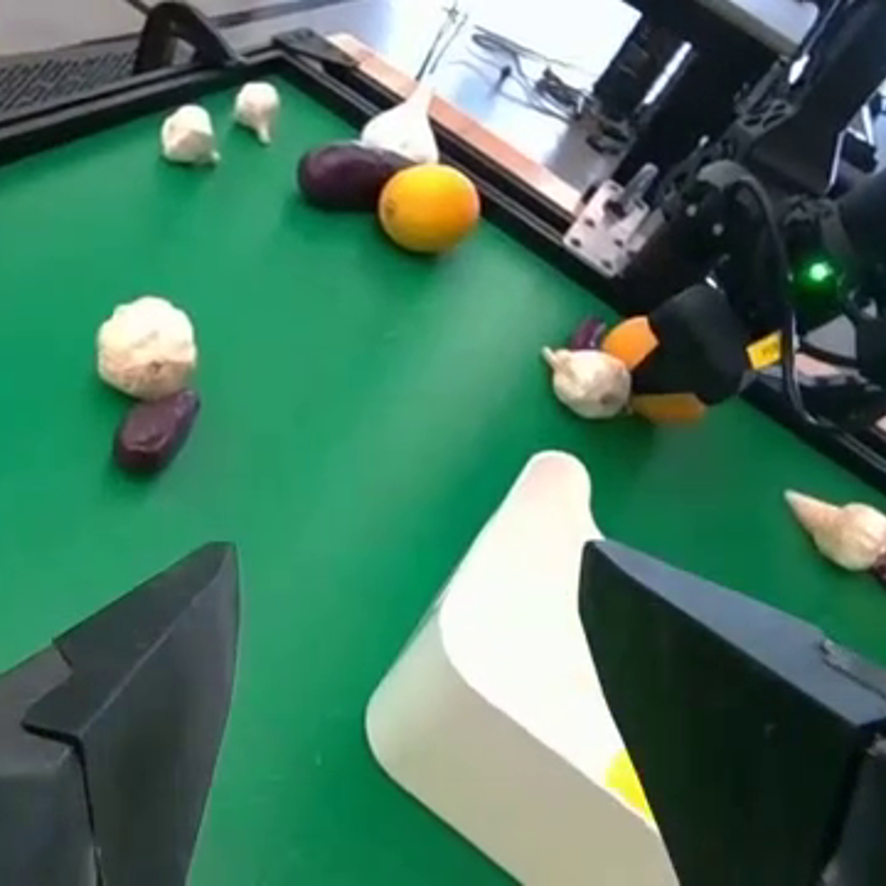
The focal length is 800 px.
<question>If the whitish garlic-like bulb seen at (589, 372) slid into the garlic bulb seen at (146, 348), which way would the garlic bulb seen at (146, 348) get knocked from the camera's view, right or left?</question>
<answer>left</answer>
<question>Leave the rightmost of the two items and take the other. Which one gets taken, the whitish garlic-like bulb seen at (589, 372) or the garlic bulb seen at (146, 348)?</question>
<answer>the garlic bulb</answer>
